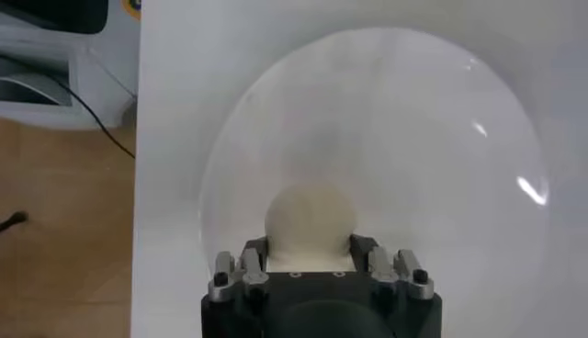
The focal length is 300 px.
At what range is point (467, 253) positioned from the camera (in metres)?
0.281

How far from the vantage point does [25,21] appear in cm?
65.1

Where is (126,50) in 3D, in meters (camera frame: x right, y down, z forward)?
(-0.397, -0.290, 0.699)

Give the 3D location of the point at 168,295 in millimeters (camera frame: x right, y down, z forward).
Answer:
(-109, 103, 256)

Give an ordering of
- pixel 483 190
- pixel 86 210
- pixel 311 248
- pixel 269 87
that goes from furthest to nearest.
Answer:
pixel 86 210
pixel 483 190
pixel 269 87
pixel 311 248

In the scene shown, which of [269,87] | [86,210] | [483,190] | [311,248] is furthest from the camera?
[86,210]

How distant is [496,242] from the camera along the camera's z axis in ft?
0.927

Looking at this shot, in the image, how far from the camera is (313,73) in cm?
24.5

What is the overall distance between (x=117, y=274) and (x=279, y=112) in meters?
0.966

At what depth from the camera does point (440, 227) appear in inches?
10.89

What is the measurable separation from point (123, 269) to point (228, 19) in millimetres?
959

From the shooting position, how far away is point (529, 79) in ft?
0.927

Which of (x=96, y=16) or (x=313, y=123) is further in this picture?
(x=96, y=16)

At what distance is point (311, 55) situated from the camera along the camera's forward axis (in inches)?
9.52

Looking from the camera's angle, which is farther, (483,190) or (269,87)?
(483,190)

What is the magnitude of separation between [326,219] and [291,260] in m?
0.038

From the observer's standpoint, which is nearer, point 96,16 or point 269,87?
point 269,87

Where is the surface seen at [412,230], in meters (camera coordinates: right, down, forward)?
(0.105, 0.051, 0.274)

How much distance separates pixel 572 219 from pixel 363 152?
0.753 feet

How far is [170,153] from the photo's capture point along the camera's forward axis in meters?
0.248

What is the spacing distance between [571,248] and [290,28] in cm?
34.7

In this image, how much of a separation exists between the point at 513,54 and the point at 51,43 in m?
0.867

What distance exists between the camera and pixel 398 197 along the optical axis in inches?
10.64
